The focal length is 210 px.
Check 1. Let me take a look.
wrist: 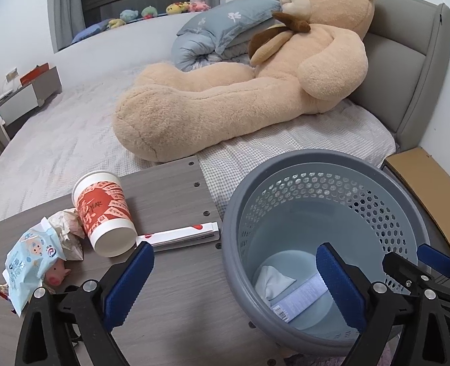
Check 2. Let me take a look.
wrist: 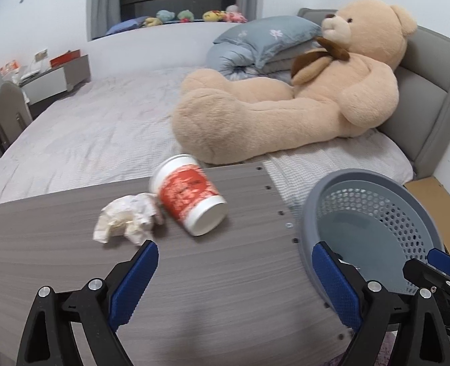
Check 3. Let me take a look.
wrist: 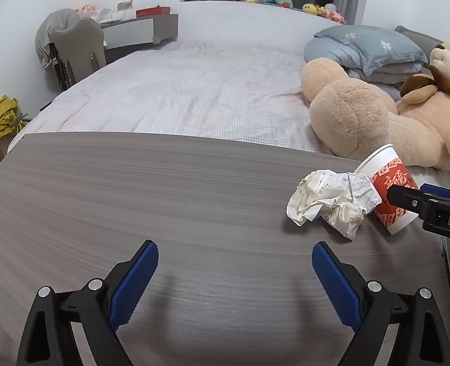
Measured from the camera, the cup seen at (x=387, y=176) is 6.1in away.
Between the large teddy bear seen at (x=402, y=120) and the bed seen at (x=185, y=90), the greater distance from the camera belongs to the bed.
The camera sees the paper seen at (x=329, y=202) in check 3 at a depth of 6.1in.
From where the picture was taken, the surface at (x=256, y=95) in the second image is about 27.1in away.
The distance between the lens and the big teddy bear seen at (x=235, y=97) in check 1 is 18.4in.
